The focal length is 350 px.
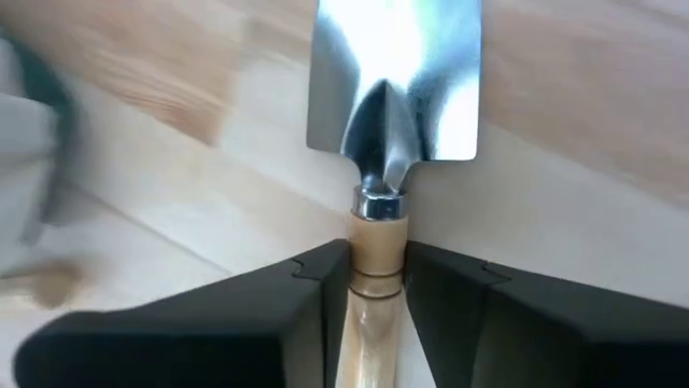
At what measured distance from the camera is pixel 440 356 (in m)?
0.074

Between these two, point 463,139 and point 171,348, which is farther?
point 463,139

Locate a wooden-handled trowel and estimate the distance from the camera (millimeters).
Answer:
(397, 74), 80 millimeters

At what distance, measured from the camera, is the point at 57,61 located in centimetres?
9.8

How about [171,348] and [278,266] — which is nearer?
[171,348]

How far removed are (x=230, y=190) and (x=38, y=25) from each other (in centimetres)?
6.9

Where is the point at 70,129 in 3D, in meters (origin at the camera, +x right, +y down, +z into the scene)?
(-0.083, -0.020, 0.104)

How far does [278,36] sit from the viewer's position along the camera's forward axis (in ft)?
0.275

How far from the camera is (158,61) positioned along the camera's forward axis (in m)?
0.092

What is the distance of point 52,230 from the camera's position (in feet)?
0.392

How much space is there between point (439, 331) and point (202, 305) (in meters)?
0.050

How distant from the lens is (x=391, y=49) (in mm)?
79

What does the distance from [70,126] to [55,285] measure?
0.207 ft

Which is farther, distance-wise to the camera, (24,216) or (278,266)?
(24,216)

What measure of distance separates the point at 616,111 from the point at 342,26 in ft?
0.206

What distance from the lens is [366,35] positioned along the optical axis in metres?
0.079

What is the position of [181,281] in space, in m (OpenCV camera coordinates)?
(-0.054, 0.028, 0.115)

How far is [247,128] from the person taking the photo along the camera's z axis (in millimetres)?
93
